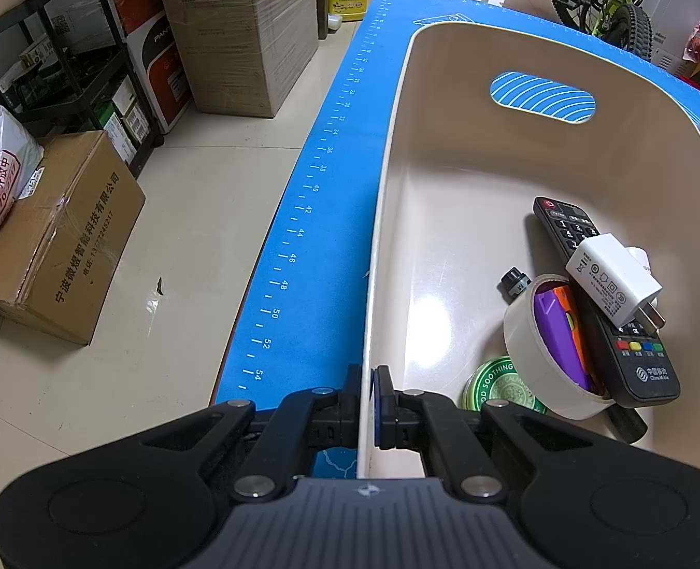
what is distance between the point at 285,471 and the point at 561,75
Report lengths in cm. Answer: Looks like 26.6 centimetres.
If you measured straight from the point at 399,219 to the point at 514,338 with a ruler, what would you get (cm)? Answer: Looks like 10.7 centimetres.
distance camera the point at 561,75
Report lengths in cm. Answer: 20.0 centimetres from the camera.
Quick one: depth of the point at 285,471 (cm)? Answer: Roughly 6.3 centimetres.
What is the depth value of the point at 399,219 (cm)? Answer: Approximately 24.7 centimetres.
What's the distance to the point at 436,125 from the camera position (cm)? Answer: Somewhere near 24.7 centimetres.
